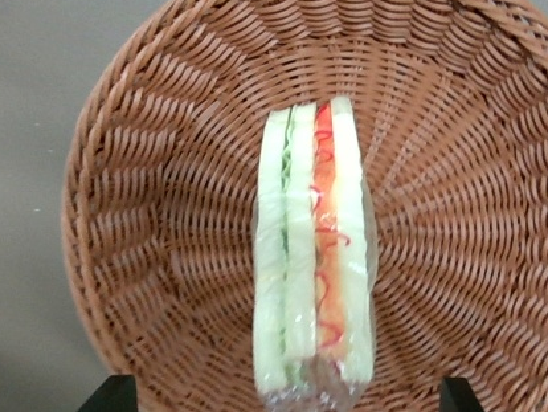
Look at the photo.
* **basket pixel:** (506, 225)
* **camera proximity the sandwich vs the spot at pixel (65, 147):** sandwich
